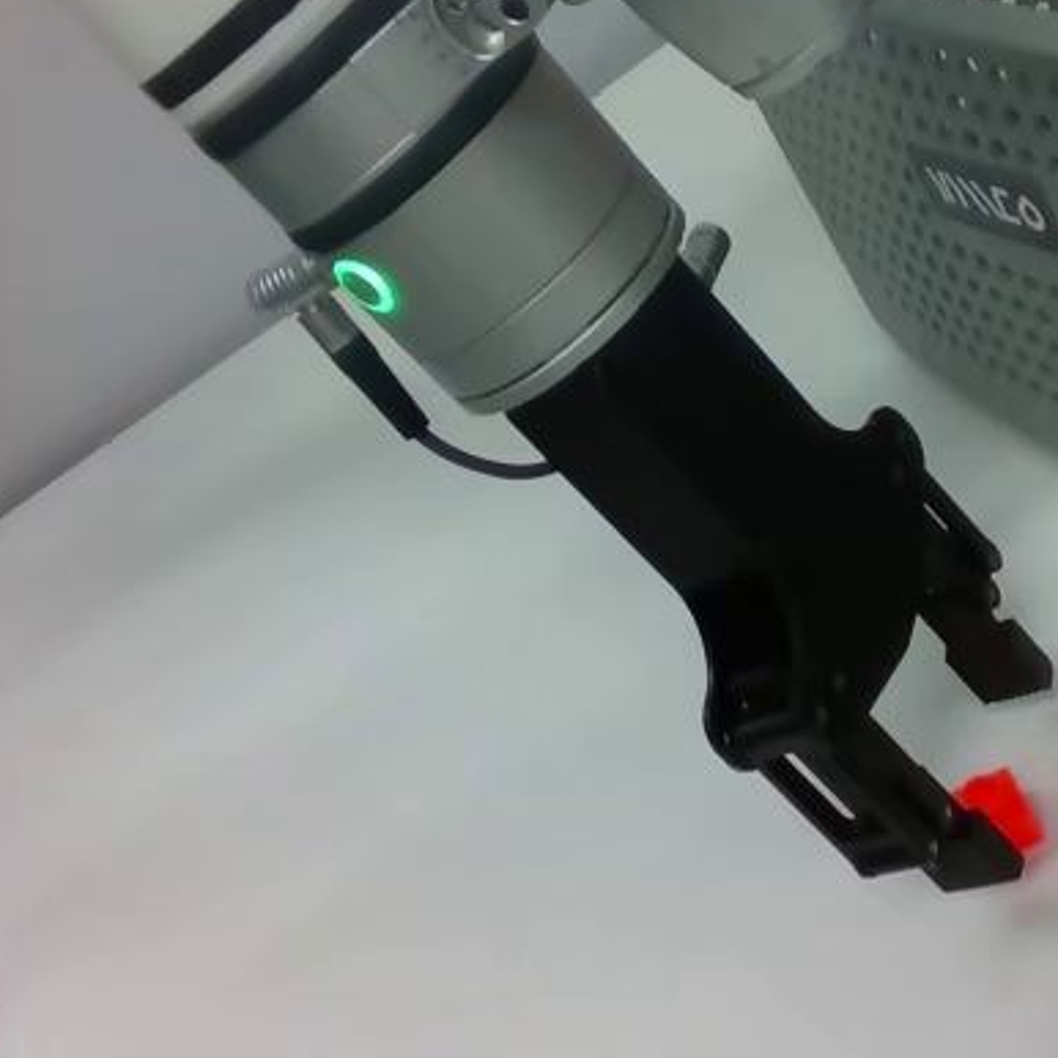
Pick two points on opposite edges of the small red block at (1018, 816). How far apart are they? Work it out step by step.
Real span ≈ 2.1 cm
Endpoints: (971, 776), (1046, 839)
Apparent span = √((1046 - 971)² + (839 - 776)²) = 98 px
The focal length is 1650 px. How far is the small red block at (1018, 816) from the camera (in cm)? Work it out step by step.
Depth = focal length × real span / apparent span = 1650 × 2.1 / 98 = 35.4 cm
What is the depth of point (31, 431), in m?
0.808
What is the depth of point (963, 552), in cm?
38.5
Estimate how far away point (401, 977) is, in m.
0.442
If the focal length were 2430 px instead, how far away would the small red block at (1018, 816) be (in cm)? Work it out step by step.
Depth = focal length × real span / apparent span = 2430 × 2.1 / 98 = 52.1 cm
